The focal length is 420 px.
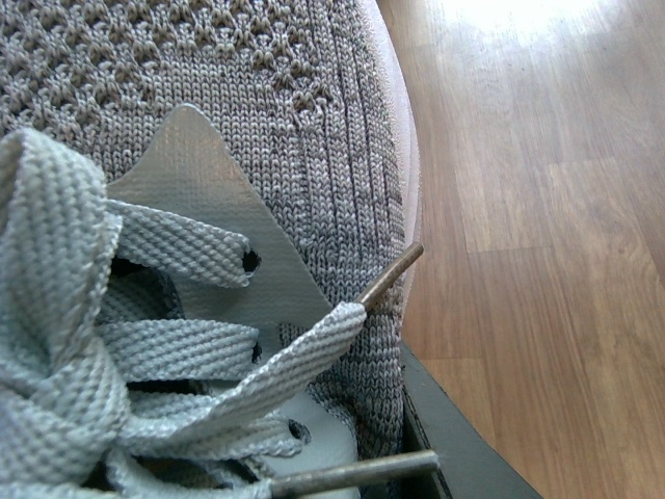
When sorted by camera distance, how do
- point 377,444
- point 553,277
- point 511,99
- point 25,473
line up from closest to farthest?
point 25,473
point 377,444
point 553,277
point 511,99

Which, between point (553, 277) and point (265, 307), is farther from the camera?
point (553, 277)

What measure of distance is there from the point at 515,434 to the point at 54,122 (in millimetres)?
506

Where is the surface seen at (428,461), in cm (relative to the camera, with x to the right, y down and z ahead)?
(1.4, 3.1, 6.2)

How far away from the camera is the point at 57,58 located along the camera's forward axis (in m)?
0.09

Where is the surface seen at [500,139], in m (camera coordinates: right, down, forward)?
(0.250, -0.171, 0.615)

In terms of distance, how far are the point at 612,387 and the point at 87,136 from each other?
1.784 feet

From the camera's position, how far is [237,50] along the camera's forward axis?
0.311ft

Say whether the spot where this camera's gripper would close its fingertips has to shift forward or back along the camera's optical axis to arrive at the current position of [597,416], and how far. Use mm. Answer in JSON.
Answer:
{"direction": "forward", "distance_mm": 346}

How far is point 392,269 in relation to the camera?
0.08 metres

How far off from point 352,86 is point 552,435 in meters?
0.49

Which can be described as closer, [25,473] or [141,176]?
[25,473]

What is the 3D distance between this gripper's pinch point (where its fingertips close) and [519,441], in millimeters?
444

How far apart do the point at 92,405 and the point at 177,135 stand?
55 millimetres

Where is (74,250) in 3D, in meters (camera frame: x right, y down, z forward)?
(-0.039, -0.001, 0.061)

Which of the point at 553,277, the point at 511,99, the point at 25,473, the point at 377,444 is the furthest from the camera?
the point at 511,99

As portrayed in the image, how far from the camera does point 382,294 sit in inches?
2.98

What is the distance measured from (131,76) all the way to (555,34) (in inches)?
30.10

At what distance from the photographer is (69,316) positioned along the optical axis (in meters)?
0.06

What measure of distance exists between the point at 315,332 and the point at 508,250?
1.719 feet

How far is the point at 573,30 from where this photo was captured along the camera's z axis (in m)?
0.68

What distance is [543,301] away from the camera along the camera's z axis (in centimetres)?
50.6

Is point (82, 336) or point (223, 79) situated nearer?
point (82, 336)

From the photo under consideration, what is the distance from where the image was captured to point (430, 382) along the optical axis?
7.6 cm

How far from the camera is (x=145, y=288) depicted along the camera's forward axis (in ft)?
0.25

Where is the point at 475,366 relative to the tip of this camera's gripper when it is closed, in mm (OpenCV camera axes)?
(163, 112, 394)

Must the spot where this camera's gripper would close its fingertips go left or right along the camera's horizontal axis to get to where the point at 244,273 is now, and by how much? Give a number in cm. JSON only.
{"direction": "left", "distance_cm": 2.5}
